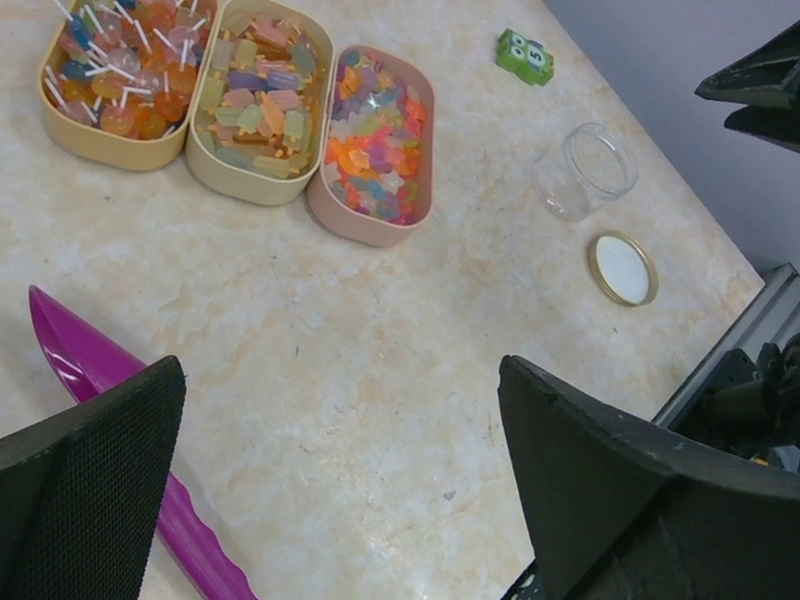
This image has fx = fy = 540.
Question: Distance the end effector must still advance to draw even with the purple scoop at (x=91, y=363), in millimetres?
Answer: around 81 mm

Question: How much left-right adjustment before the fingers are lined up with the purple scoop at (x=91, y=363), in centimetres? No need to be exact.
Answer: 14 cm left

